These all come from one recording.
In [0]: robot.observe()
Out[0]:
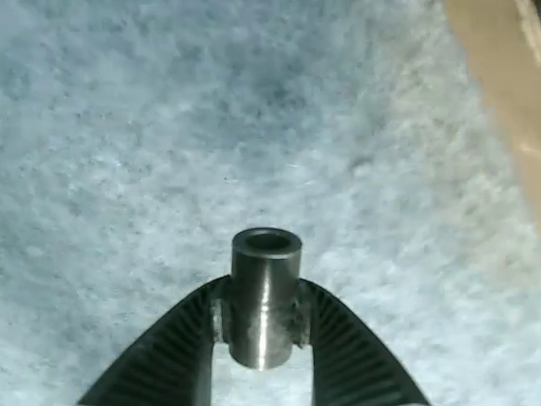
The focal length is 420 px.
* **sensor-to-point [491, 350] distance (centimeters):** 19
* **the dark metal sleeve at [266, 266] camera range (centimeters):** 10
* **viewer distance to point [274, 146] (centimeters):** 17
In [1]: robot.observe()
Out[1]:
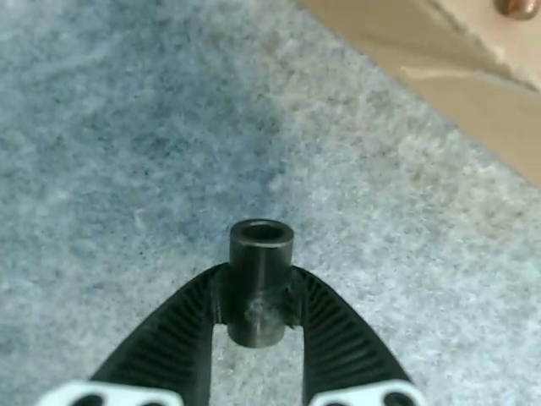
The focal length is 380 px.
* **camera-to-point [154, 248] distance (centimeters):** 14
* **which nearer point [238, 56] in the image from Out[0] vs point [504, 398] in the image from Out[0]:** point [238, 56] in the image from Out[0]
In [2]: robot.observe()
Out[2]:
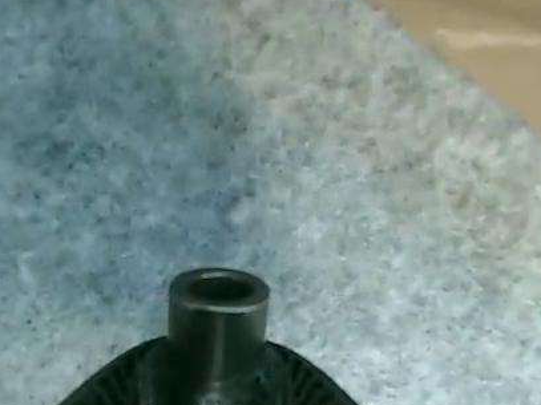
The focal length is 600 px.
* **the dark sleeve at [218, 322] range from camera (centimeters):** 10
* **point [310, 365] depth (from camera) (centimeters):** 11
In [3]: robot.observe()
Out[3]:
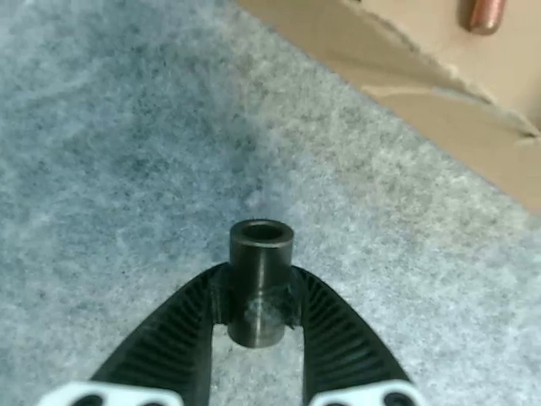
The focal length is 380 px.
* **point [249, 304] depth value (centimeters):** 11
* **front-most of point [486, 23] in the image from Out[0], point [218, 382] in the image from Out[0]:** point [486, 23] in the image from Out[0]
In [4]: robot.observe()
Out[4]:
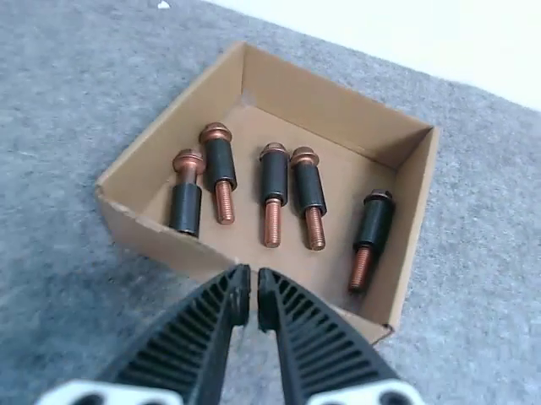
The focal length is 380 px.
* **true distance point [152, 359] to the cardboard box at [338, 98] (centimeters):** 23
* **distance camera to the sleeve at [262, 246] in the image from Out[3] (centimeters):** 10
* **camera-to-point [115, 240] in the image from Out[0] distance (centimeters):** 18
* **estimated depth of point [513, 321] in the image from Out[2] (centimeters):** 14
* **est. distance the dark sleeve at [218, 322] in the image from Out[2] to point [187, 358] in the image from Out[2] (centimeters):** 1
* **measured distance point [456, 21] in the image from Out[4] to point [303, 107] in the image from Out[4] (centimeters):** 20
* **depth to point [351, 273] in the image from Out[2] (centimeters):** 14
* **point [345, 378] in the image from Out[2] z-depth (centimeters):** 14
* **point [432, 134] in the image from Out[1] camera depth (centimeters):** 14
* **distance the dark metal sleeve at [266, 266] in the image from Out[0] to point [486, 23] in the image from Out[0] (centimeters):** 13
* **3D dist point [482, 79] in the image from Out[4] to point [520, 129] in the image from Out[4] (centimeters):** 7
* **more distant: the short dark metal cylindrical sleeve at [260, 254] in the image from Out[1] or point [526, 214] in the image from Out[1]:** point [526, 214] in the image from Out[1]
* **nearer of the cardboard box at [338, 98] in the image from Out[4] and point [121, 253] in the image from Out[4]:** point [121, 253] in the image from Out[4]
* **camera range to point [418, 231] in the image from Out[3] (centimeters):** 15
